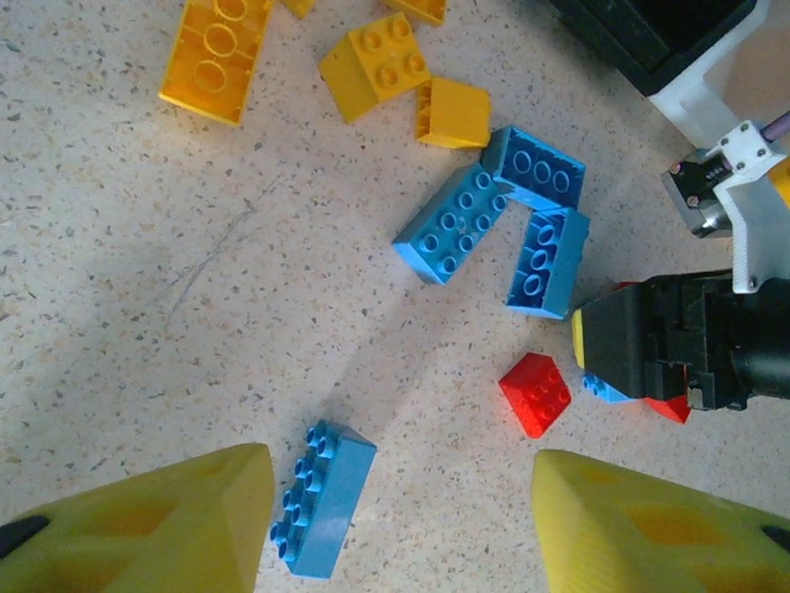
**Question:** Need the left-right offset of the red plastic brick at (536, 392) wrt the fingertips.
**Answer:** right: 8.0 cm

**Question:** Along the approach direction, how far is the red plastic brick at (536, 392) past the fingertips?
**Answer:** 16.3 cm

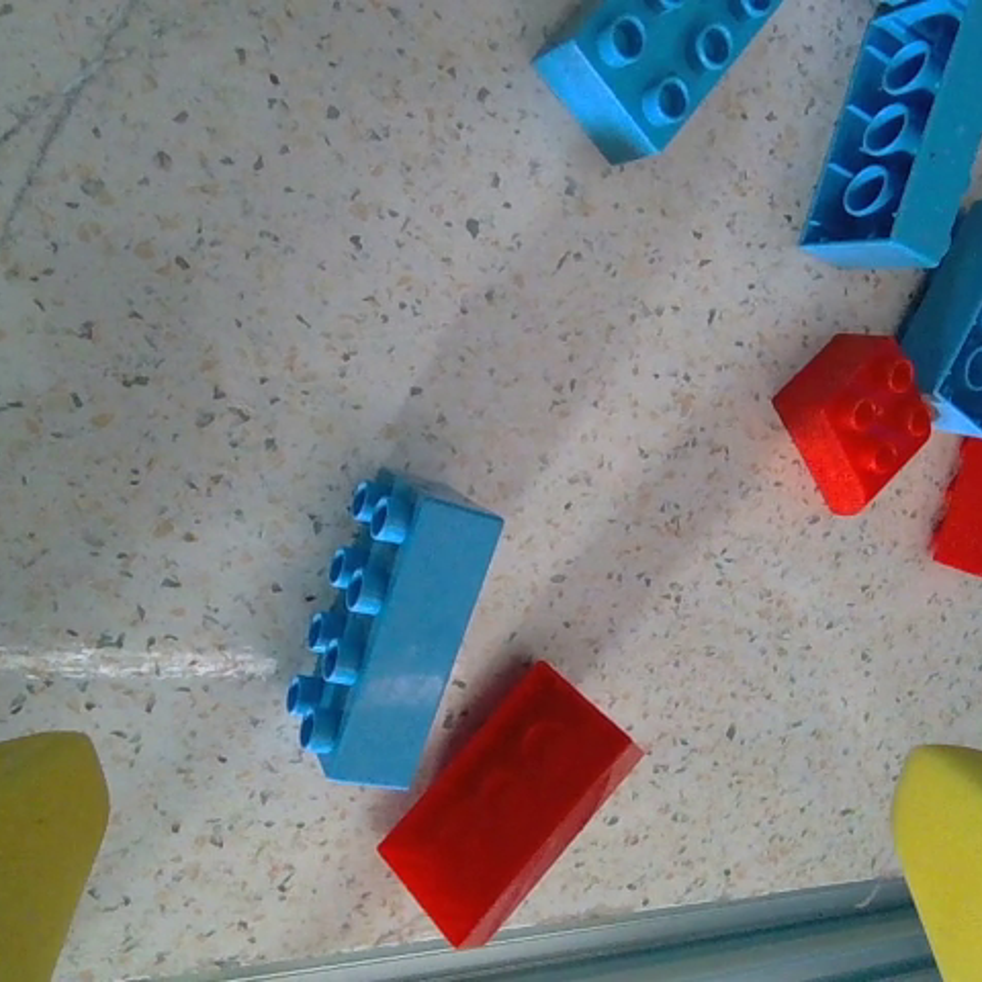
**Question:** Need the left-right offset of the red plastic brick at (510, 802) wrt the fingertips.
**Answer:** right: 0.4 cm

**Question:** Along the approach direction, how far is the long blue brick at (972, 332) past the fingertips?
**Answer:** 16.6 cm

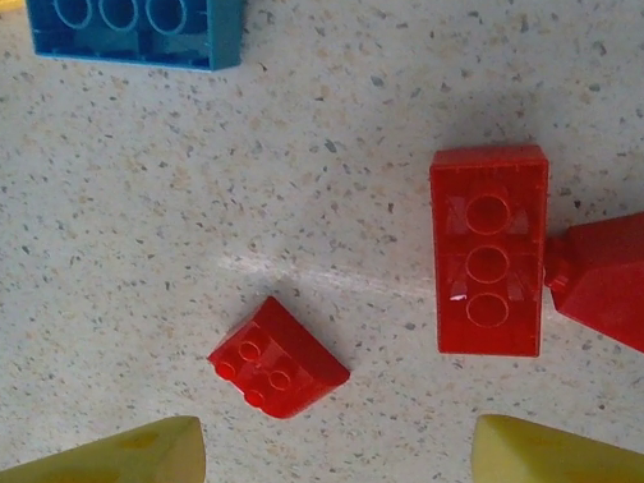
**Question:** Need the left-right offset of the blue lego at (156, 7) wrt the fingertips.
**Answer:** left: 5.3 cm

**Question:** Along the approach direction, how far is the small red lego at (281, 369) past the fingertips?
**Answer:** 8.2 cm

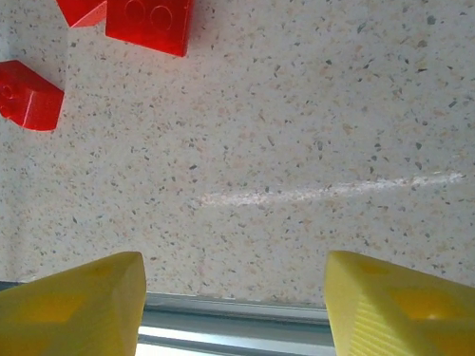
**Question:** Need the left-right offset of the red lego at (23, 97) wrt the fingertips.
**Answer:** left: 13.8 cm

**Question:** Along the approach direction, how far is the red lego at (23, 97) past the fingertips?
**Answer:** 16.0 cm

